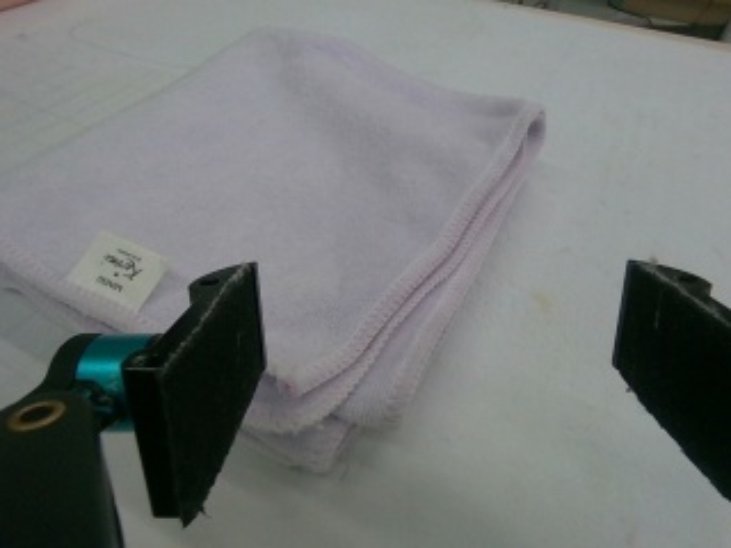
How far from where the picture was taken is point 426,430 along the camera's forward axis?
15.5 centimetres

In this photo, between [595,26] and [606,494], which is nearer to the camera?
[606,494]

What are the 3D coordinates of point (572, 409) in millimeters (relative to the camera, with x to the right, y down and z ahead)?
(67, 44, 158)

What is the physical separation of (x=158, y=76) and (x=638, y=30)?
14.15 inches

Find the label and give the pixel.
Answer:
[117, 272]

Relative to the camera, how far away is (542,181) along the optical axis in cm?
24.3

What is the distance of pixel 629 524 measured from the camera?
0.439 ft

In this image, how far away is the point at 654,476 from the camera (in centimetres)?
14.3

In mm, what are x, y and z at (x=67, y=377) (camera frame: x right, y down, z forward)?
(-45, 16, 76)

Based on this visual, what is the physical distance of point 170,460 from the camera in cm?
7.0

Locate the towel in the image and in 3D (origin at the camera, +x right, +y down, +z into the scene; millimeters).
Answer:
[247,195], at (-47, -31, 201)

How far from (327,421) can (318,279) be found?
50 millimetres

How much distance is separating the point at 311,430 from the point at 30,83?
320 mm

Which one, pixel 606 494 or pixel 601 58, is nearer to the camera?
pixel 606 494

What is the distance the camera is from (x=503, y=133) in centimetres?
21.2

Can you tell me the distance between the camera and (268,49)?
25.4cm

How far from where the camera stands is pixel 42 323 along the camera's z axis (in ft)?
0.620

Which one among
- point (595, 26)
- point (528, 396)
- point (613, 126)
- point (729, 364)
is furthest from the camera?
point (595, 26)

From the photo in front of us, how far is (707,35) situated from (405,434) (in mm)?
2318
